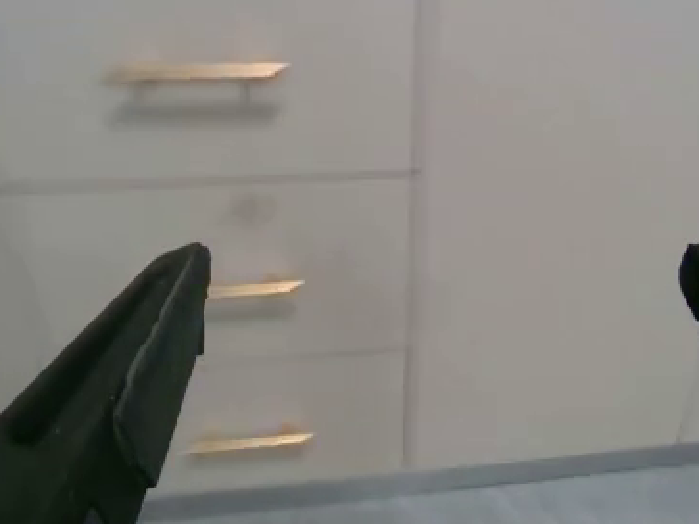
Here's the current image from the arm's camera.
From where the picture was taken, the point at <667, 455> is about 0.945 metres away.
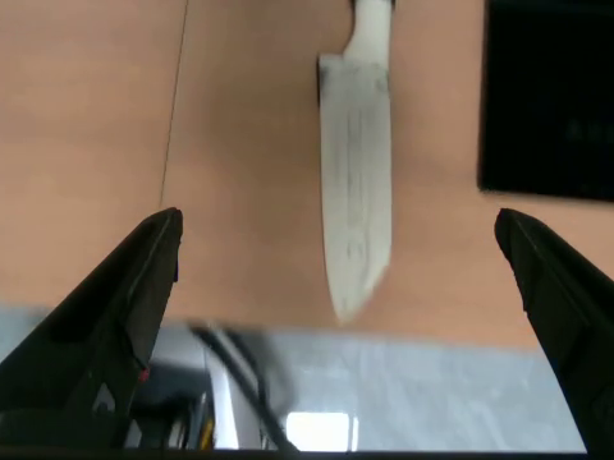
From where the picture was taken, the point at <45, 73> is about 0.261 metres away.
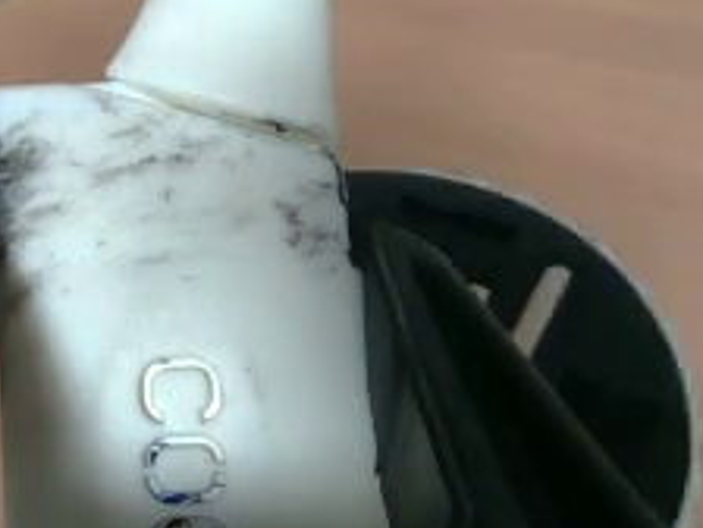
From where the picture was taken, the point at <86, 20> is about 0.672 metres away.
